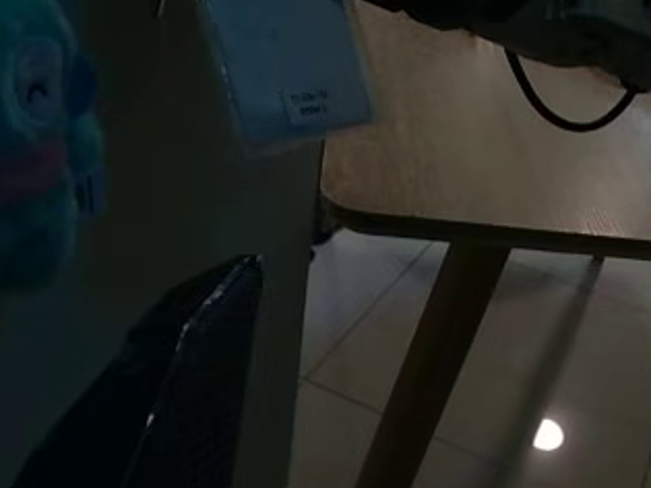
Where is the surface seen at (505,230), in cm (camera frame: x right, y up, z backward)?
(11.6, 0.8, -51.9)

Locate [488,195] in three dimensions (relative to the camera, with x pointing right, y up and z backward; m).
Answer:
(0.111, 0.033, -0.547)

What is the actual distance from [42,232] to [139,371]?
17.0 centimetres

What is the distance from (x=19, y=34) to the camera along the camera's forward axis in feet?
0.709

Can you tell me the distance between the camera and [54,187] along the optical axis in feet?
0.780

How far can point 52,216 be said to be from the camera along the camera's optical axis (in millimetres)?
242

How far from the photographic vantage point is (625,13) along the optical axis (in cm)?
33.2

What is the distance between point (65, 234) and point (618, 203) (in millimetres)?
416

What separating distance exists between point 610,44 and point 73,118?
0.224 metres

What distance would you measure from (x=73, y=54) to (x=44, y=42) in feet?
0.047

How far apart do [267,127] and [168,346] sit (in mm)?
202

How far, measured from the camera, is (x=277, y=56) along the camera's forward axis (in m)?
0.285

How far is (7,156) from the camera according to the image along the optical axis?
220 mm

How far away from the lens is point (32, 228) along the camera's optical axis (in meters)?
0.236

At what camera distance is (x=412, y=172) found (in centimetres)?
55.8

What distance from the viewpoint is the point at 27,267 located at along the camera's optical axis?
0.243 meters

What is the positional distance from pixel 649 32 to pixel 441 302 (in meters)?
0.355

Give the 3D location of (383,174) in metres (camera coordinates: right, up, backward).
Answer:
(0.040, 0.047, -0.550)
